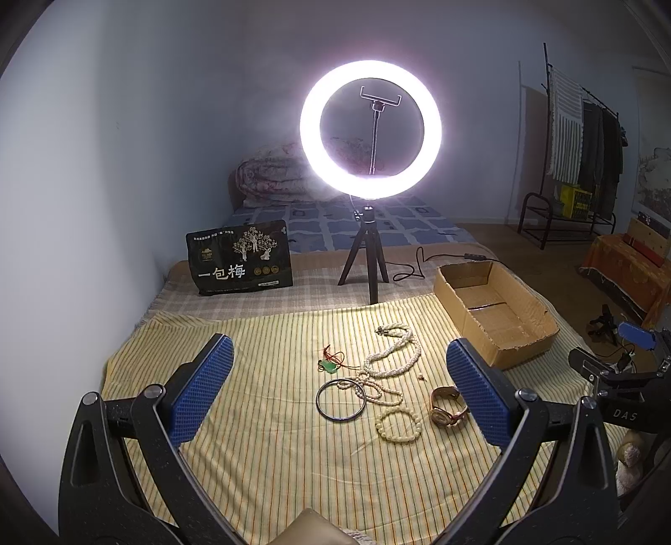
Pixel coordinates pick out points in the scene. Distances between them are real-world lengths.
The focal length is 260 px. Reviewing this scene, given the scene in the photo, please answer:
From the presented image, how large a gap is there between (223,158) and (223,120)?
0.214 m

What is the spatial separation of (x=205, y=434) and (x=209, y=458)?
37 mm

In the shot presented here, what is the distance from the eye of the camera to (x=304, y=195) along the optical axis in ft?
4.122

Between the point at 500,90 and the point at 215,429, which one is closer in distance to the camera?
the point at 215,429

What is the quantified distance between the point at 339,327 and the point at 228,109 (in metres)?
1.289

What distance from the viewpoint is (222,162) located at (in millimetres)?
1087

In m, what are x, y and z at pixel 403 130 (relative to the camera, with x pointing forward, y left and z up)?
(1.581, -0.464, 0.935)

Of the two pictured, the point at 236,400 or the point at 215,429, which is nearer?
the point at 215,429

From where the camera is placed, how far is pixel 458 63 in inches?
52.43

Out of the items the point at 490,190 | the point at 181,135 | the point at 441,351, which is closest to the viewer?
the point at 441,351

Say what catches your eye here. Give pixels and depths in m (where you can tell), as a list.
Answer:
- black printed bag [239, 262]: 0.551 m
- tripod [371, 268]: 0.515 m
- cream bead bracelet [399, 426]
- yellow striped cloth [260, 440]: 0.268 m
- dark bangle [341, 399]
- brown-strap watch [448, 409]: 0.300 m

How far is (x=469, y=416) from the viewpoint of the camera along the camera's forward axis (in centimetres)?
28.2

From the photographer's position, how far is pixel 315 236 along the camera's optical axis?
2.913 feet

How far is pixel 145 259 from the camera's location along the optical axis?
1.652 feet

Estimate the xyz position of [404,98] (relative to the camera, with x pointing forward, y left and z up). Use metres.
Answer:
(0.381, -0.120, 0.298)

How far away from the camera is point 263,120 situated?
140.2 cm

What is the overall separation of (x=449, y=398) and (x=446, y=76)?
79.15 inches

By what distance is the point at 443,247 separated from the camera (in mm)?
763
